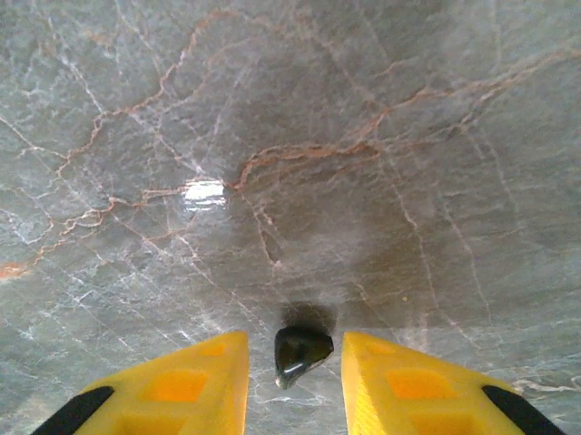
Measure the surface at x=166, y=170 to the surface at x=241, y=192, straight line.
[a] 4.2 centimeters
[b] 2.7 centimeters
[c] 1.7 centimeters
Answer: c
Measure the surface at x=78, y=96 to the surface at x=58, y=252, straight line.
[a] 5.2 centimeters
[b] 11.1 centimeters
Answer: a
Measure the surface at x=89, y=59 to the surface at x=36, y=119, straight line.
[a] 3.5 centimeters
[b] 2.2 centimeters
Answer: b
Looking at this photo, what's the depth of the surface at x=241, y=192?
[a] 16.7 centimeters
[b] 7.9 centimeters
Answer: b
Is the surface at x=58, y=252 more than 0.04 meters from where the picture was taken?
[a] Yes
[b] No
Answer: a
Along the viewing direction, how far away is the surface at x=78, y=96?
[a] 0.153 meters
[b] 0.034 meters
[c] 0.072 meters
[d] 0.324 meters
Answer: c
